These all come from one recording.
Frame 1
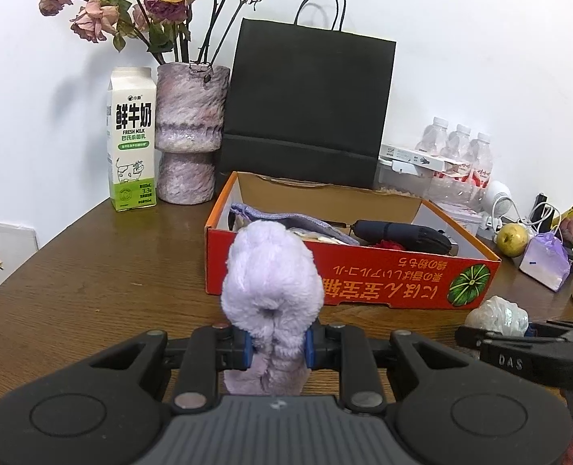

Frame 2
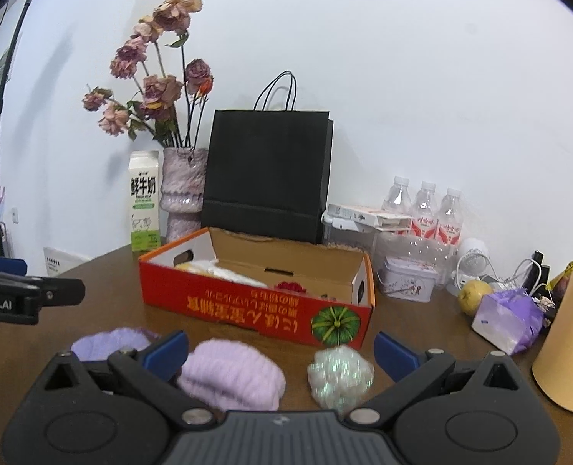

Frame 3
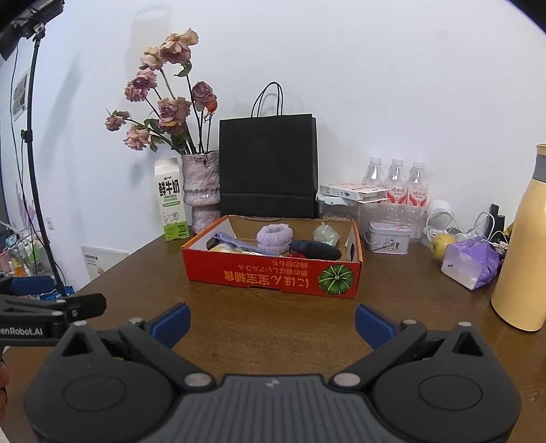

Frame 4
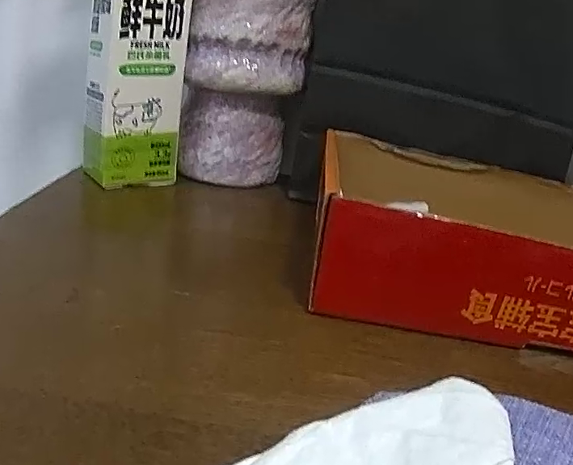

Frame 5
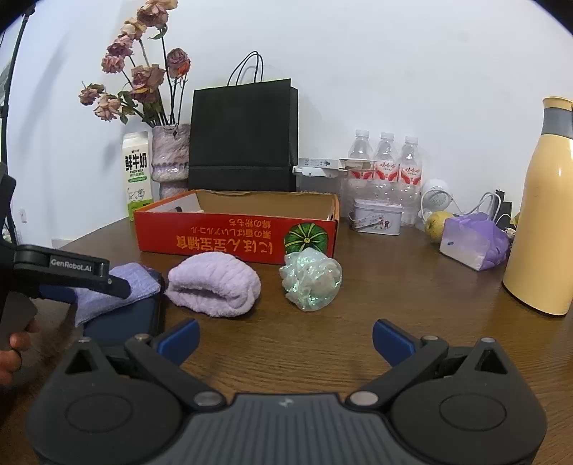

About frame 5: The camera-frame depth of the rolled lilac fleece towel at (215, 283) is 236 mm.
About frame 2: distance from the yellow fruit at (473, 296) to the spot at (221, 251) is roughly 512 mm
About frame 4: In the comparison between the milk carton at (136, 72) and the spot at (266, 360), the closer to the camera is the spot at (266, 360).
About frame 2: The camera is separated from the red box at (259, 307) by 343 mm.
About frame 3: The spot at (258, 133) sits 588 mm from the camera.
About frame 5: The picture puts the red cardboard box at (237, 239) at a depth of 374 mm.
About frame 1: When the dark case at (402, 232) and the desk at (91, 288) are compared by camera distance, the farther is the dark case.
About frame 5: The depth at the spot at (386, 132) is 584 mm.
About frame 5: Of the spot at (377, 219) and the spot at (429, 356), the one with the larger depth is the spot at (377, 219).
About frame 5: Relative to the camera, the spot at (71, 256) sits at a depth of 156 mm.
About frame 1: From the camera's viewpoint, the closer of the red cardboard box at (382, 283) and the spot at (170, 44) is the red cardboard box at (382, 283).
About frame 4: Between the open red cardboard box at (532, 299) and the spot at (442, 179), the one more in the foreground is the open red cardboard box at (532, 299).
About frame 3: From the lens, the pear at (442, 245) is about 496 mm away.
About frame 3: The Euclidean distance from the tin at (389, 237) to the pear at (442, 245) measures 135 mm.
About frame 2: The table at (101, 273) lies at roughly 474 mm from the camera.
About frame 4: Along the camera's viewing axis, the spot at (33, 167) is 706 mm out.
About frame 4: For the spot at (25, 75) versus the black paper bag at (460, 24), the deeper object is the spot at (25, 75).
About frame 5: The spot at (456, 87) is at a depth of 487 mm.
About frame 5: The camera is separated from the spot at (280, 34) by 528 mm.
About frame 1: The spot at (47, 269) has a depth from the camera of 267 mm.
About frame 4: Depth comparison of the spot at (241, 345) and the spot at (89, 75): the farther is the spot at (89, 75).
